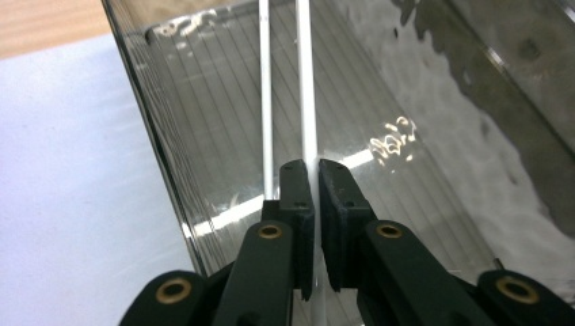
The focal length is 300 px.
Out of the ribbed bin floor near 407,204 and point 29,38, closest to the camera is the ribbed bin floor near 407,204.
From where the picture was taken, point 366,38 is about 21.4cm away.
The z-distance from the camera to point 167,46 is 21.3cm.
Comparing point 387,82 and point 164,220, the smaller distance from the camera belongs to point 164,220.
Point 54,144 has a depth from the camera of 18.4cm.
